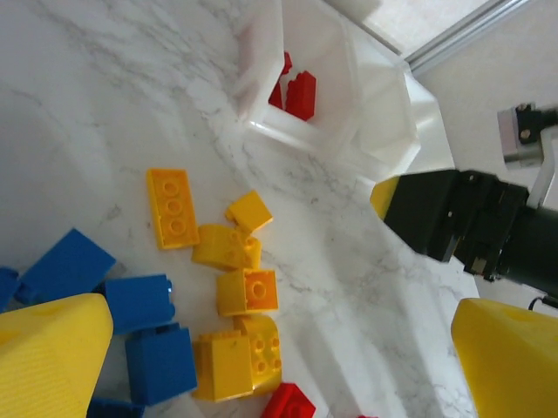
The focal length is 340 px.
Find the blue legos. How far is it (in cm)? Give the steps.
Pixel: (139, 300)
Edge pixels: (132, 277), (140, 329)
Size in the image = sqrt((140 - 132)^2 + (329 - 277)^2) = 53 px
Real size ≈ 3.2 cm
Depth = focal length * real size / size in the image = 340 * 3.2 / 53 = 20.5 cm
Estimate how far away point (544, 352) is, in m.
0.068
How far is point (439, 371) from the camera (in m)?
0.463
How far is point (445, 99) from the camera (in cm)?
77.4
